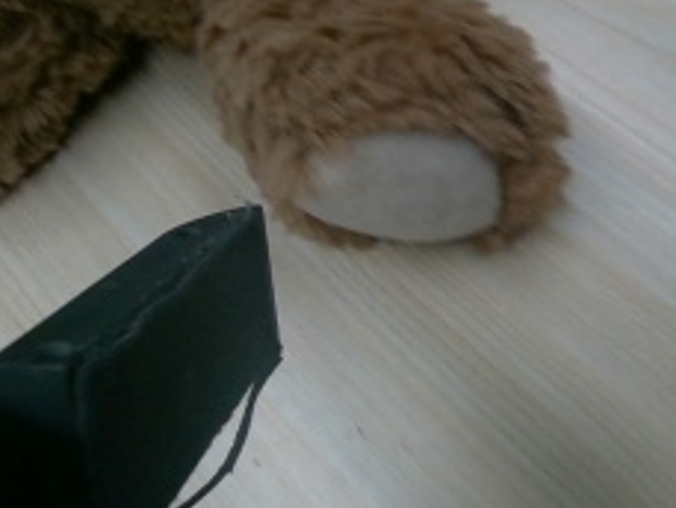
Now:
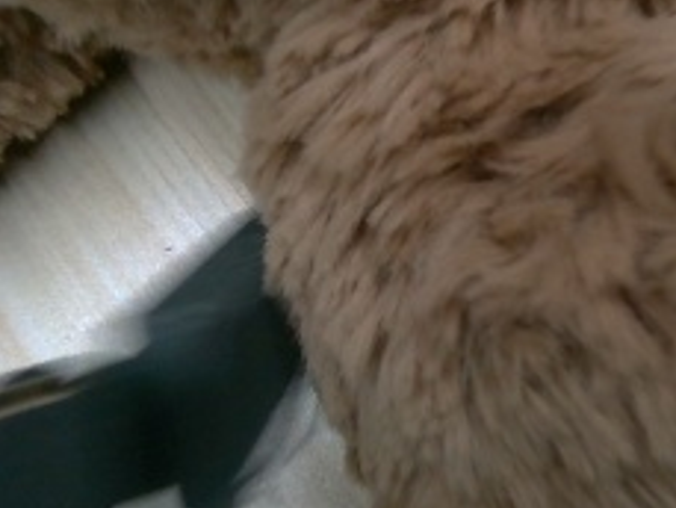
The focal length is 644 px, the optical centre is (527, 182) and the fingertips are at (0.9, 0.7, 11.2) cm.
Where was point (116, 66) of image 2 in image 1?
[136, 55]
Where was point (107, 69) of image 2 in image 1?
[131, 55]
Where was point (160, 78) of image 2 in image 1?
[169, 65]
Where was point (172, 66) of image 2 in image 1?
[167, 57]
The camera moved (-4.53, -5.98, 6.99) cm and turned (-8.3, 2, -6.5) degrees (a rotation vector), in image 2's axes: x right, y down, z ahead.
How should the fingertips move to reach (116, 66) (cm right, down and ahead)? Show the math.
Same point in image 1: (136, 55)
Lens distortion: small
With the camera's turn undone = (136, 55) rotated by (8.3, -2, 6.5) degrees = (109, -98)
Parallax in y = -98 - 66 = -164 px
Pixels from centre = -98 - 182 = -280 px
Depth = (focal length * move down - pixels from centre * move ahead) / parallax = (644 * (-5.98) - (-280) * 6.99) / (-164) = (-3851.12 - (-1957.2)) / (-164) = -1893.92 / (-164) = 11.5 cm
Right of the camera = (x - centre x) * depth / focal length = (116 - 527) * 11.5 / 644 = -7.3 cm
Down from the camera = (y - centre y) * depth / focal length = (66 - 182) * 11.5 / 644 = -2.1 cm
Offset = (right, down, depth) - fingertips = (-7.3, -2.1, 11.5) - (0.9, 0.7, 11.2) = (-8.2, -2.8, 0.3) cm
Would the fingertips close on that exact spot? no
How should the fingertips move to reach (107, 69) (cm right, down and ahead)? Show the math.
Same point in image 1: (131, 55)
Lens distortion: small
With the camera's turn undone = (131, 55) rotated by (8.3, -2, 6.5) degrees = (104, -99)
Parallax in y = -99 - 69 = -168 px
Pixels from centre = -99 - 182 = -281 px
Depth = (focal length * move down - pixels from centre * move ahead) / parallax = (644 * (-5.98) - (-281) * 6.99) / (-168) = (-3851.12 - (-1964.19)) / (-168) = -1886.93 / (-168) = 11.2 cm
Right of the camera = (x - centre x) * depth / focal length = (107 - 527) * 11.2 / 644 = -7.3 cm
Down from the camera = (y - centre y) * depth / focal length = (69 - 182) * 11.2 / 644 = -2.0 cm
Offset = (right, down, depth) - fingertips = (-7.3, -2.0, 11.2) - (0.9, 0.7, 11.2) = (-8.2, -2.7, 0.0) cm
Would the fingertips close on that exact spot? no
